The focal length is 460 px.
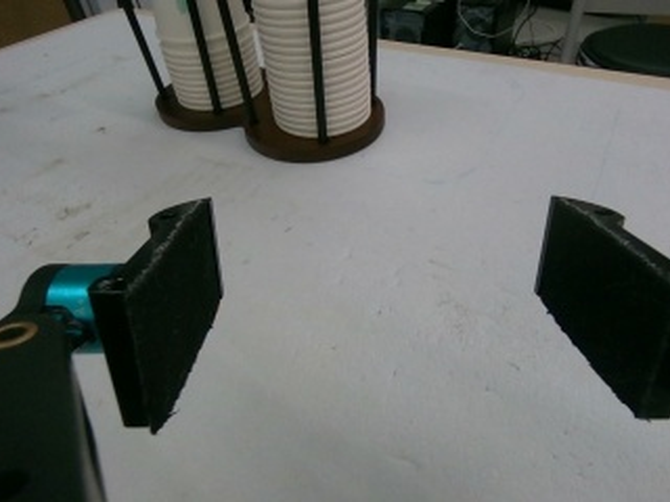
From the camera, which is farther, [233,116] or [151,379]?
[233,116]

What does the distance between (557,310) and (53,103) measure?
481 mm

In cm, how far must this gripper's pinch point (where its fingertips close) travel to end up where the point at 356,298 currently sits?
11.1

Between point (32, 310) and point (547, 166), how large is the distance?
0.954ft

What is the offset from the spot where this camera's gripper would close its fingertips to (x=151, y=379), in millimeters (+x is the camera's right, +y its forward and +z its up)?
(-41, -37, -15)

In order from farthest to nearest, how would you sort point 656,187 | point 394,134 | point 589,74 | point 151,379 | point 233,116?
point 589,74, point 233,116, point 394,134, point 656,187, point 151,379

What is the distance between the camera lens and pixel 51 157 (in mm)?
352

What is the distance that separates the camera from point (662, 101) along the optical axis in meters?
0.339

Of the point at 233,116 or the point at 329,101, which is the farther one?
the point at 233,116

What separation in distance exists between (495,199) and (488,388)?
0.126 metres

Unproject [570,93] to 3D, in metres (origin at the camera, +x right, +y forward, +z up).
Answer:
(0.189, 0.360, 0.127)

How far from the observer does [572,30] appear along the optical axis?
1557mm

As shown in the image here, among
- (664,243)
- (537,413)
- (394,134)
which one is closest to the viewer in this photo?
(537,413)

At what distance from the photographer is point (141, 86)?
44.2 cm

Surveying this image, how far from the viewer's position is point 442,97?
372 mm

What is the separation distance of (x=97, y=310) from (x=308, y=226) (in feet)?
0.646

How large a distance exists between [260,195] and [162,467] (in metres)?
0.169

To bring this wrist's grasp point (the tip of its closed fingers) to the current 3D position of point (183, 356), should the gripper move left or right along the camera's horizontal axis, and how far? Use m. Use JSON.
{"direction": "left", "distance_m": 0.040}

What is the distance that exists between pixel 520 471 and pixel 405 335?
6.9cm

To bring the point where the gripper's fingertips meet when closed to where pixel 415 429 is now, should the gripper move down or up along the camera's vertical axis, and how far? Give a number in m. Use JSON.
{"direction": "down", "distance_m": 0.061}

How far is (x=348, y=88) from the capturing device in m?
0.303

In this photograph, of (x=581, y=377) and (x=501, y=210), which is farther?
(x=501, y=210)

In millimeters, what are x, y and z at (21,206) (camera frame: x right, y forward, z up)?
(-210, 306, 30)

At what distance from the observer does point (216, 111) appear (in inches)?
14.03

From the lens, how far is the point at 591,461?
158mm

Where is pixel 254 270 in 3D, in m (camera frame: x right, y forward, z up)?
(-0.043, 0.242, -0.011)

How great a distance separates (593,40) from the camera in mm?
985
